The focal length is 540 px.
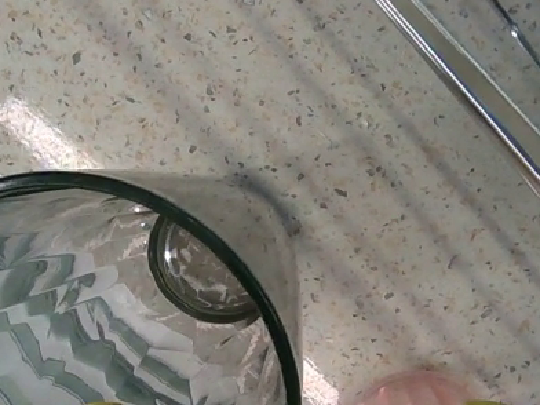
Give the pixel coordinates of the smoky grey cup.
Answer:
(76,347)

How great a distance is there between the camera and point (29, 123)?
237mm

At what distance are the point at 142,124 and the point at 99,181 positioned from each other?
0.480ft

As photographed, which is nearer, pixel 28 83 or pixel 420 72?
pixel 420 72

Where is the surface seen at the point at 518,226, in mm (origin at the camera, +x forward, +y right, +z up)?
(217, 101, -10)

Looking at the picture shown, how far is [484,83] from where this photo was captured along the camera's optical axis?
0.211 meters

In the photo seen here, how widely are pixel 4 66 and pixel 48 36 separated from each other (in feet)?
0.079

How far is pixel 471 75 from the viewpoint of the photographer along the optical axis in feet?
0.695

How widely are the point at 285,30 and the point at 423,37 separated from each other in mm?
54

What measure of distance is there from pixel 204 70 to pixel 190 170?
0.041 m

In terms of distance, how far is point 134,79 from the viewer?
9.01 inches

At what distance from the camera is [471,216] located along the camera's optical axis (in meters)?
0.218

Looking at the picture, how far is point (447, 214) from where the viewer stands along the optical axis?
0.220m

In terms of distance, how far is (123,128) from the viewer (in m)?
0.232

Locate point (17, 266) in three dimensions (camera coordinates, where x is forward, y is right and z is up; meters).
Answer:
(0.130, -0.061, -0.016)

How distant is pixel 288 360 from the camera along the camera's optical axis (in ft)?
0.292
